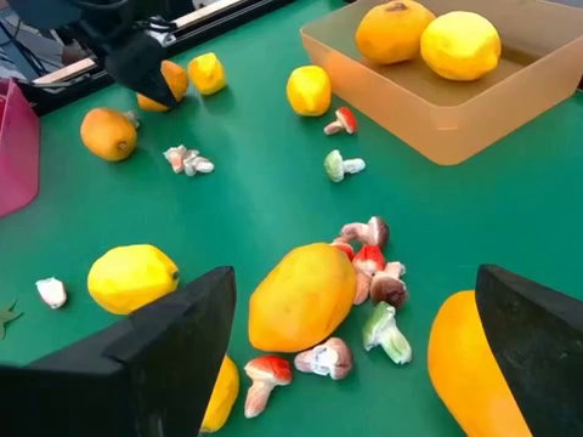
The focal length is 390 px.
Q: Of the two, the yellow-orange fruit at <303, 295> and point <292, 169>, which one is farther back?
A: Point <292, 169>.
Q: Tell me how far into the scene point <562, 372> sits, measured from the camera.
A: 7.0 cm.
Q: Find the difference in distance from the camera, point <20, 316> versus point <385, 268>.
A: 8.4 cm.
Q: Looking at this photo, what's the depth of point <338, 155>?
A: 36.0 cm.
